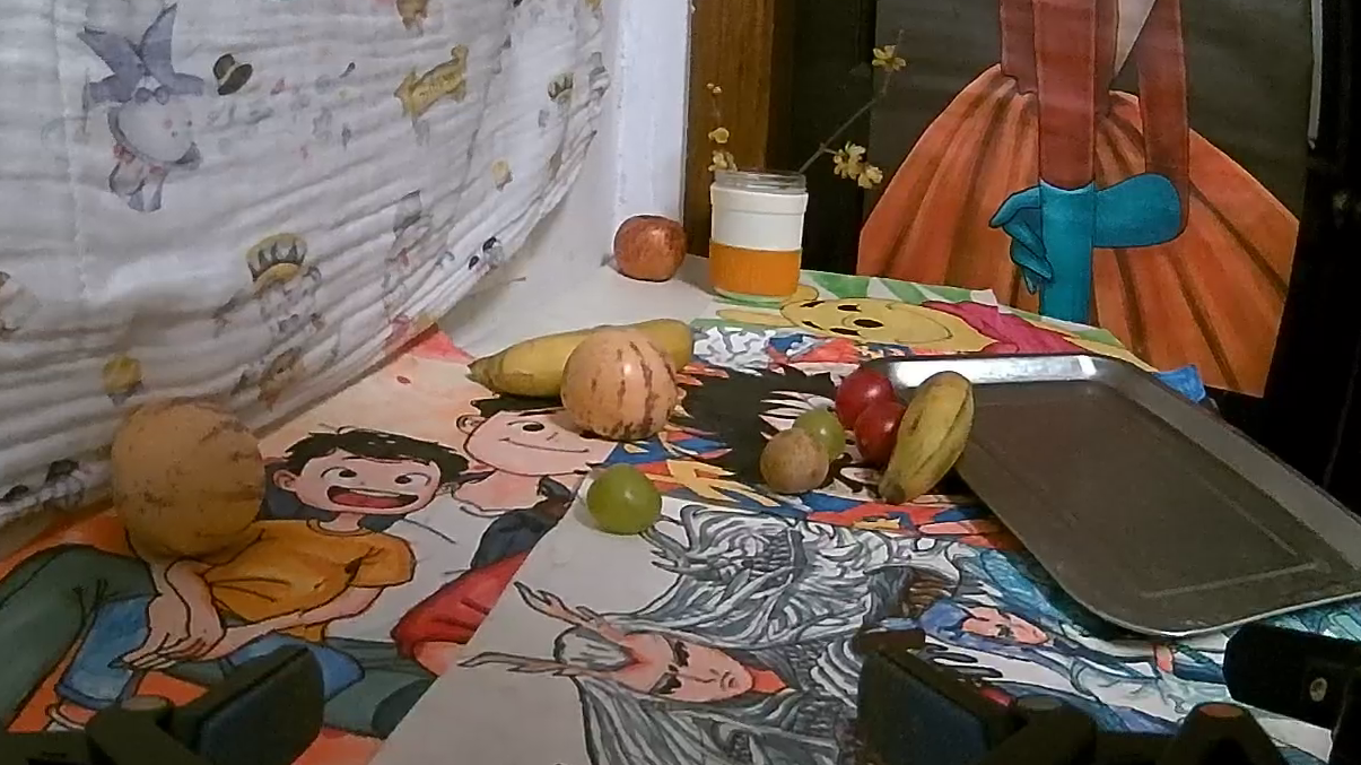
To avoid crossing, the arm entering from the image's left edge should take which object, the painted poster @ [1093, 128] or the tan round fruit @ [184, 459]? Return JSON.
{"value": "the tan round fruit"}
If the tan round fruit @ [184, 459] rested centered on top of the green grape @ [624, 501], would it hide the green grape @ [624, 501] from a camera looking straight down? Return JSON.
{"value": "yes"}
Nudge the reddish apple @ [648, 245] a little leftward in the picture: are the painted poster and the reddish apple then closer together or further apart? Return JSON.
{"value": "further apart"}
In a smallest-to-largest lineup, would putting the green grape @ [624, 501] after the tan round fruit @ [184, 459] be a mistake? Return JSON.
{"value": "yes"}
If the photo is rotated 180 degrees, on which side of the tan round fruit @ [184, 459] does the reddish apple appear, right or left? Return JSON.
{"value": "left"}
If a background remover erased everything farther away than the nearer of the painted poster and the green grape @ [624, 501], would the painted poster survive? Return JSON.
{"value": "no"}
